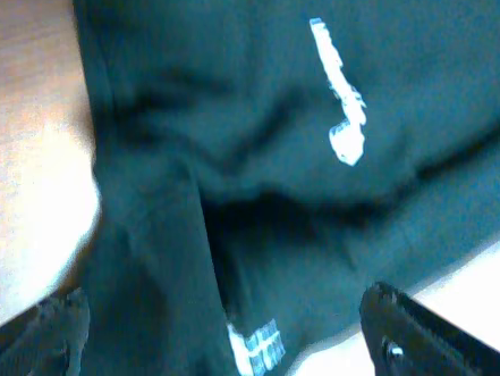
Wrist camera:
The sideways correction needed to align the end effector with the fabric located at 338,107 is 7.3 centimeters right.
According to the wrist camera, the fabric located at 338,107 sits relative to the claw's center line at 0.5 centimeters up.
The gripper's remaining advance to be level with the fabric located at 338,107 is 16.1 centimeters.
